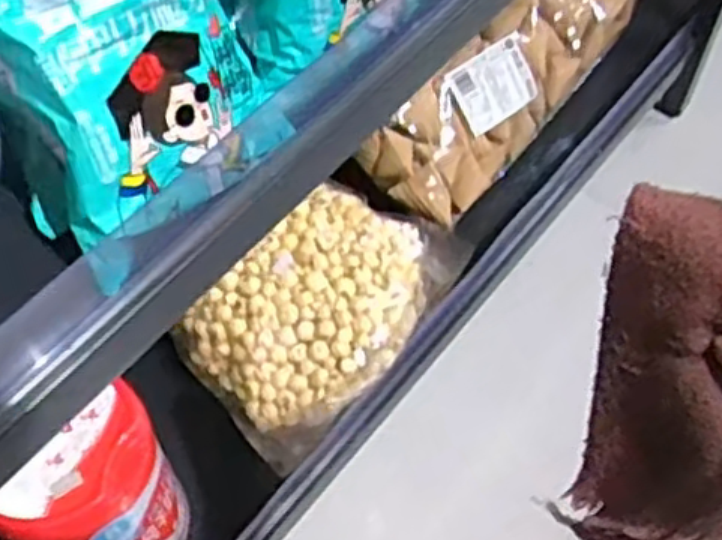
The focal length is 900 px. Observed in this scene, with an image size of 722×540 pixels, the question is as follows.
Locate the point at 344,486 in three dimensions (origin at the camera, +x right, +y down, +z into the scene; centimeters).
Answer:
(-1.6, 21.4, 88.6)

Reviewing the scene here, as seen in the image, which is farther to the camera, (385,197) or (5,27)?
(385,197)

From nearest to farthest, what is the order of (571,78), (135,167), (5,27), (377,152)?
(5,27), (135,167), (377,152), (571,78)

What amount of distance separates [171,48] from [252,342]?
0.430 metres

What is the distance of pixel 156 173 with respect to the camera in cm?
39.2

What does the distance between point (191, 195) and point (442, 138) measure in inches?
20.84

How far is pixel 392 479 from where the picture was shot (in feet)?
2.954

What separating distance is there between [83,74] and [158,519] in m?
0.436

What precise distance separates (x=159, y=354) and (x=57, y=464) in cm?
22.7

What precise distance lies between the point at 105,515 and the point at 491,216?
544mm

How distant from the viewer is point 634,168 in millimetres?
1229

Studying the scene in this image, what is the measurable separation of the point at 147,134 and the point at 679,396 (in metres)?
0.236

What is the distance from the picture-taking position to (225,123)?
1.356 feet

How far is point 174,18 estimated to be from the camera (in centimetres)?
38.0

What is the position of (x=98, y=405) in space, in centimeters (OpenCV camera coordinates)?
(-18.7, 9.7, 63.7)

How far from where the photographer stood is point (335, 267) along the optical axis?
0.795 meters

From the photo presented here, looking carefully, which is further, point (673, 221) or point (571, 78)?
point (571, 78)

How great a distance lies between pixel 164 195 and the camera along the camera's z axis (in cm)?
40.0

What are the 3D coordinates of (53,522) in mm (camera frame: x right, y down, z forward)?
(-206, 170, 599)

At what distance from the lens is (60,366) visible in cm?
39.0

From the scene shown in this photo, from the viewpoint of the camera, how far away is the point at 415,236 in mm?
860

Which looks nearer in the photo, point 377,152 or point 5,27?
point 5,27

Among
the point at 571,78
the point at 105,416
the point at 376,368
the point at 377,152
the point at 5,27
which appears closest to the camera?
the point at 5,27
